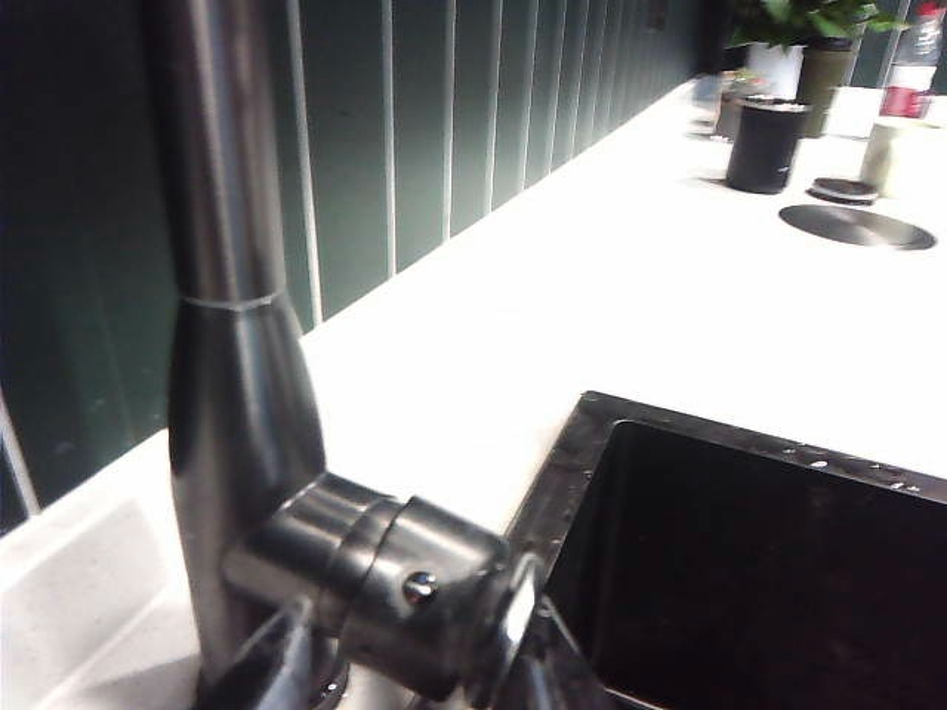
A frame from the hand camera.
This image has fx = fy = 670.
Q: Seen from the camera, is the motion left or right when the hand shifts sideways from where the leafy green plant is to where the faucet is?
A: Left
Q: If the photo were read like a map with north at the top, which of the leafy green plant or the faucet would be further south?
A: The faucet
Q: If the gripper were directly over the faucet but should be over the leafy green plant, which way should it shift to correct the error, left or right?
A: Right
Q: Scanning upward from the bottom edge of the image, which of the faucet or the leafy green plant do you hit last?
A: The leafy green plant
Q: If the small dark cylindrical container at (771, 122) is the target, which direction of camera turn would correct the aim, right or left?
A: Right
